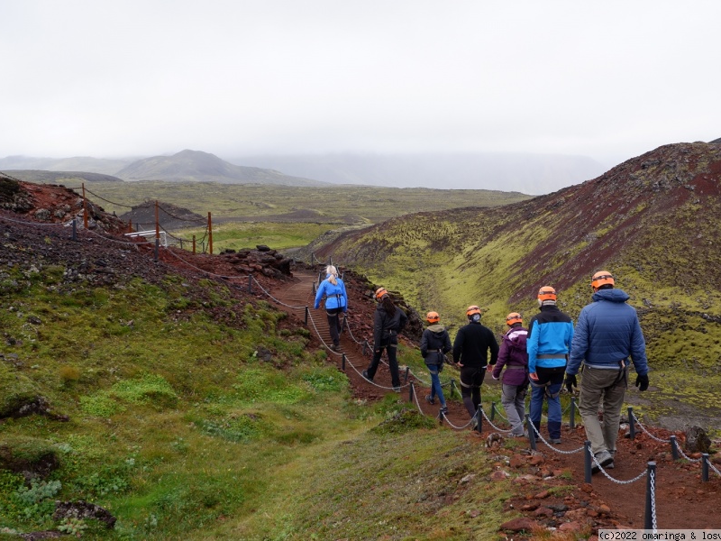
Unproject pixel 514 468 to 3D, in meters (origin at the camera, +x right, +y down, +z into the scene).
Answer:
(2.21, 2.84, 6.81)

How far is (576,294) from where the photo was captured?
111 ft

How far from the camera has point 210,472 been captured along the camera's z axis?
391 inches

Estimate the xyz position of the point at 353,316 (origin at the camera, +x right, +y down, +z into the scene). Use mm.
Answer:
(-294, 2142, 22168)

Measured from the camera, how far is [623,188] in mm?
43786

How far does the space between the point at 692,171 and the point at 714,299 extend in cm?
1648

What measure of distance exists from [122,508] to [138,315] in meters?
8.24

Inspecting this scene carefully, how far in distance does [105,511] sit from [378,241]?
5764cm

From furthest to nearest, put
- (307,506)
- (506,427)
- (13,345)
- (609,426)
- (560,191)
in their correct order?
(560,191)
(13,345)
(506,427)
(307,506)
(609,426)

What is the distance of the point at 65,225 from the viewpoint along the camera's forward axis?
69.9 ft

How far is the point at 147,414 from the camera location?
462 inches

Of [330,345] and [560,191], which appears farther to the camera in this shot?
[560,191]

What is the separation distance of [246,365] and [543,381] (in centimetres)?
1025

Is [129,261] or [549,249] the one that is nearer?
[129,261]

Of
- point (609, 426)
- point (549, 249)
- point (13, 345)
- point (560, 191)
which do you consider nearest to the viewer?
point (609, 426)

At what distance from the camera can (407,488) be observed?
752cm

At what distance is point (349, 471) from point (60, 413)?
6399 millimetres

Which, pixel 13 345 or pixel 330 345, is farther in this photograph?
pixel 330 345

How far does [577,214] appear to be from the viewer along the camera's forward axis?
46254mm

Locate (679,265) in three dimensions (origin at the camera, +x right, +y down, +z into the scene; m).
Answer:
(22.16, -0.34, 32.49)

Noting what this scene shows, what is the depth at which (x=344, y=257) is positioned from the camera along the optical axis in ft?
209

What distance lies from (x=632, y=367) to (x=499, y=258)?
23.7m

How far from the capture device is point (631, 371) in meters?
26.2
